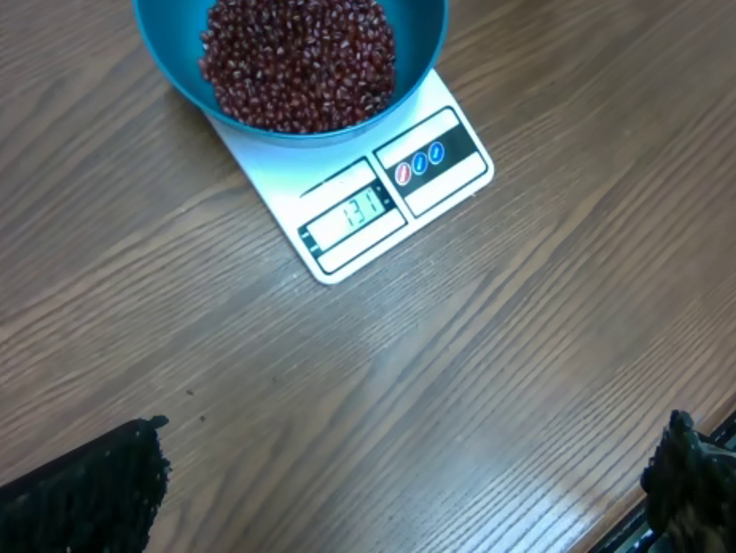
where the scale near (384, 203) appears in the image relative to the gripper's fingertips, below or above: above
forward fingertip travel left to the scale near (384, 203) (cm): 27.3
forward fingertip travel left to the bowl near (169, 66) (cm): 21.9
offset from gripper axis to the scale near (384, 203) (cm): 2.3 left and 4.6 down
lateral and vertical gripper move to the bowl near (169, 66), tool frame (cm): 13.0 left and 4.8 up
